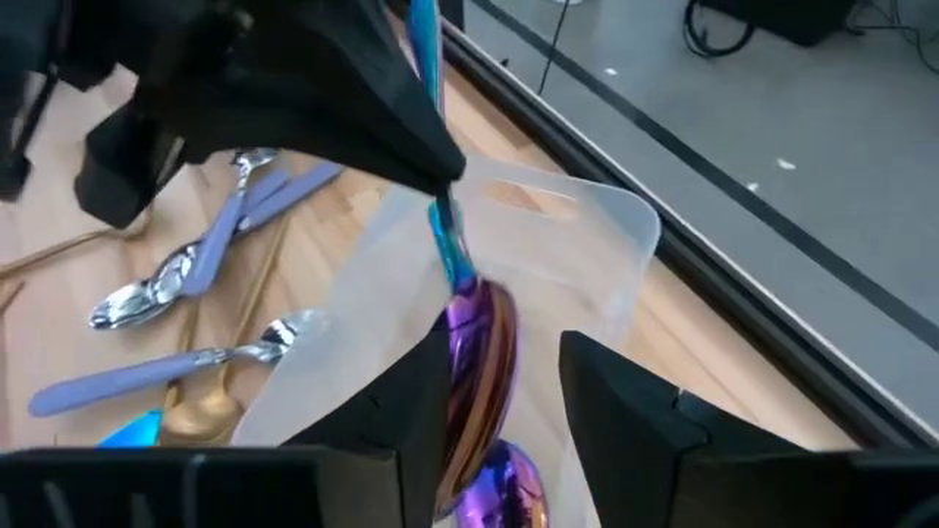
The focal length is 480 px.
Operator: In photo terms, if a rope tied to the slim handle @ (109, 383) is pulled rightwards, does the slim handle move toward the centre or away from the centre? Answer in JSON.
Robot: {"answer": "toward the centre"}
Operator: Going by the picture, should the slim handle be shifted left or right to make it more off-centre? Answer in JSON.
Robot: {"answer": "left"}
